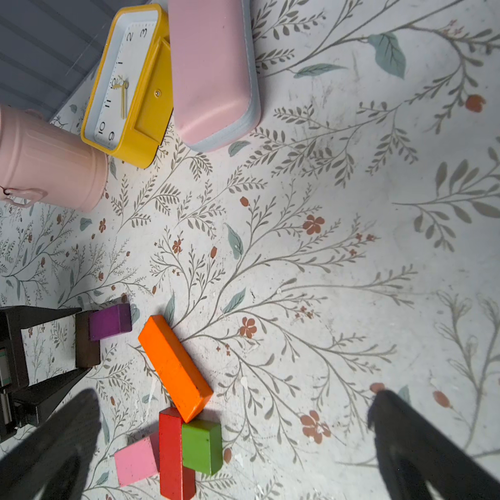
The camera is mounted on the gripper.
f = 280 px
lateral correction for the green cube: Left
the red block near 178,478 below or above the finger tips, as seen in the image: Below
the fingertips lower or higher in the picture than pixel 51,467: Higher
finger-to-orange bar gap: 15.9 cm
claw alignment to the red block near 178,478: Left 5.1 cm, then down 17.3 cm
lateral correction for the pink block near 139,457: Left
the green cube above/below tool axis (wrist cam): Down 13.8 cm
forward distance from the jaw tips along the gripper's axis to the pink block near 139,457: 8.5 cm
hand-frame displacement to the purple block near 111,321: Left 14.1 cm, then down 11.8 cm, then forward 17.5 cm
